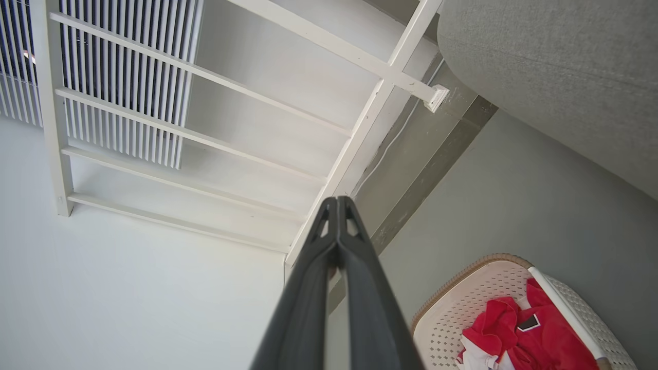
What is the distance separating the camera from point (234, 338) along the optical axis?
984 mm

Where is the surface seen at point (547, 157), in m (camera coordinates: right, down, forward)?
(0.409, -0.052, 0.461)

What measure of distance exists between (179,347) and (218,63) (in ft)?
3.385

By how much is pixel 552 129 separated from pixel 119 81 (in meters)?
0.971

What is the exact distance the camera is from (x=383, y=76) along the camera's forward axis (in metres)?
0.667

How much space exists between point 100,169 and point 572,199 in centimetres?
131.3

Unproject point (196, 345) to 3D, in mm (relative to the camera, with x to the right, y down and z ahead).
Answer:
(-499, 603, 933)

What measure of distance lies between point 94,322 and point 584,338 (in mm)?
1249

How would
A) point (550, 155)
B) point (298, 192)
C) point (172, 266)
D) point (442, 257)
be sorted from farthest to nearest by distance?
point (298, 192) → point (172, 266) → point (442, 257) → point (550, 155)

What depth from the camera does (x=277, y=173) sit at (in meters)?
1.095

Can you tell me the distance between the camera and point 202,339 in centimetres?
94.2

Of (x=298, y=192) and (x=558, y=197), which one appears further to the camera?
(x=298, y=192)

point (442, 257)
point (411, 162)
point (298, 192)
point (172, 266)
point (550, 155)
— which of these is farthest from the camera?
point (298, 192)

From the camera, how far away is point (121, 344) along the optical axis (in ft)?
2.754

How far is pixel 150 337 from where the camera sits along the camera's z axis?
881 millimetres

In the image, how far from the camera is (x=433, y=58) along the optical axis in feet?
2.720

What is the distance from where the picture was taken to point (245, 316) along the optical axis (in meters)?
1.008

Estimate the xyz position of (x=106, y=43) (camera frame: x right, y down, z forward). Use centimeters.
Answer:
(-58.5, -37.2, 63.4)

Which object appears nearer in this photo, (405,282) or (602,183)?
(602,183)

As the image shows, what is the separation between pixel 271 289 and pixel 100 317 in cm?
58.8

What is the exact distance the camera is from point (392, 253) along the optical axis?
81.5 cm

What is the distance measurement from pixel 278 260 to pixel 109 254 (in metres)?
0.605

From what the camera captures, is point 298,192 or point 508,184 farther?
point 298,192
